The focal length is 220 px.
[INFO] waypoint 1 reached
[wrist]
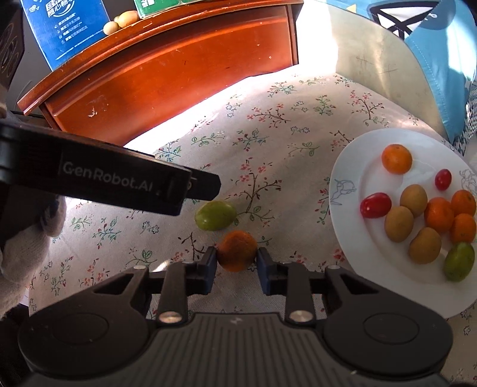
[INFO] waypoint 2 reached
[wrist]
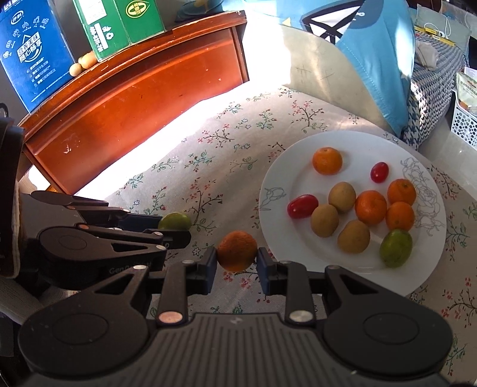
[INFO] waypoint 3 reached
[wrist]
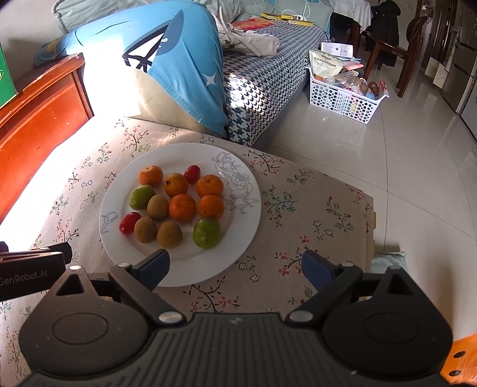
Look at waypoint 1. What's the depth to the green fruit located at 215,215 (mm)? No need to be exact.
185 mm

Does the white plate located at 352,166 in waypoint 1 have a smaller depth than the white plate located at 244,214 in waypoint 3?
yes

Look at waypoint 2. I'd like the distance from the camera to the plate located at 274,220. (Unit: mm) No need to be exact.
204 mm

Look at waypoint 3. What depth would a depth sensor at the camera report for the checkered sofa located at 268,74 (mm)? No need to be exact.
535 mm

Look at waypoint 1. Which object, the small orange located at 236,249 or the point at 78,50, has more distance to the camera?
the point at 78,50

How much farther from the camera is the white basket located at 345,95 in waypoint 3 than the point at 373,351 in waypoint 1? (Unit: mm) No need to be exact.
869 mm

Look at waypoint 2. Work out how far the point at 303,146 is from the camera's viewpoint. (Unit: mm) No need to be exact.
248 mm

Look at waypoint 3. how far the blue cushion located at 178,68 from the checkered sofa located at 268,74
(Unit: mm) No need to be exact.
355 mm

